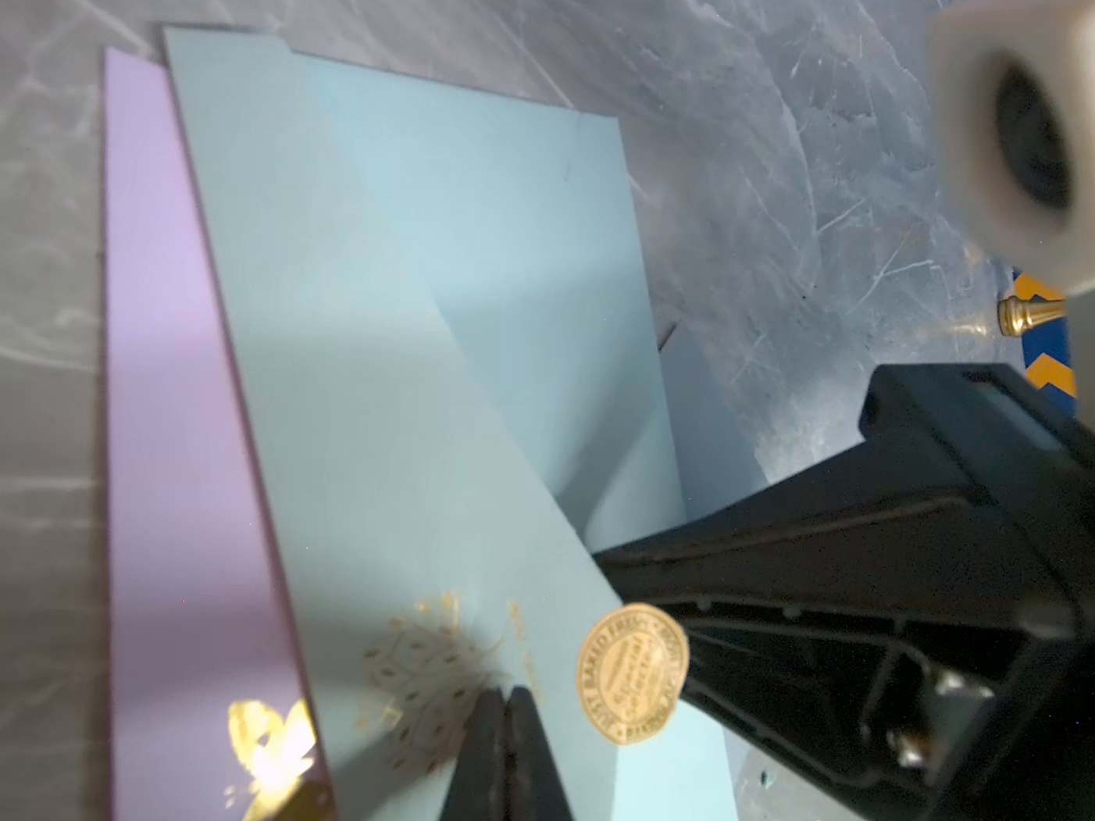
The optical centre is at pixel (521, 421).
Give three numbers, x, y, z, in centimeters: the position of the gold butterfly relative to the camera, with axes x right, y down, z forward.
(-3.8, 5.2, 8.3)
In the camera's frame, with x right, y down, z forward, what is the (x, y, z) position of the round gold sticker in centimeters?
(2.6, 5.0, 11.2)
